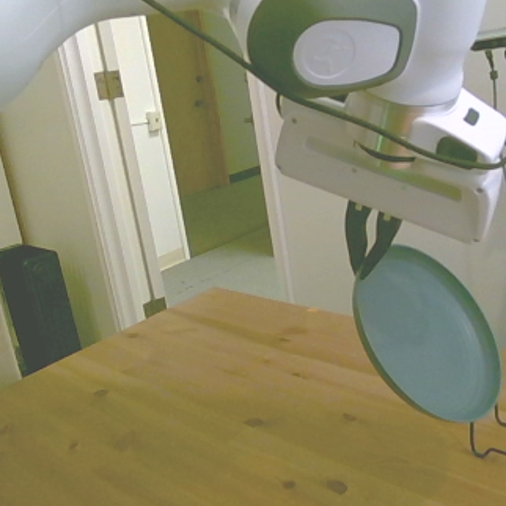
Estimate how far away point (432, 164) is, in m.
0.48
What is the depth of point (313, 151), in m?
0.54
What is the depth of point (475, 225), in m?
0.51
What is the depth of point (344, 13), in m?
0.37
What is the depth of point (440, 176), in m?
0.50
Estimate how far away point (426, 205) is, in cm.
52.0
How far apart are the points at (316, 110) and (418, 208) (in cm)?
12.0
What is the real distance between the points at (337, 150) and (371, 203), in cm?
5.8
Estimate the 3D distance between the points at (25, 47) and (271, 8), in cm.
14.5
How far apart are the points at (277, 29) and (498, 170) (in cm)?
22.1
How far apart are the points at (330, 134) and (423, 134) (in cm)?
9.2
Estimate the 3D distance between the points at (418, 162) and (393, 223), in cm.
7.9
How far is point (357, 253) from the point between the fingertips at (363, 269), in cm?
3.1
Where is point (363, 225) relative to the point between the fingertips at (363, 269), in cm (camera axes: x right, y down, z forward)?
-0.5, -4.5, -4.9
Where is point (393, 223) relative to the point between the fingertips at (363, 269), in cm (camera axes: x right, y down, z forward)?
2.1, -4.7, -6.6
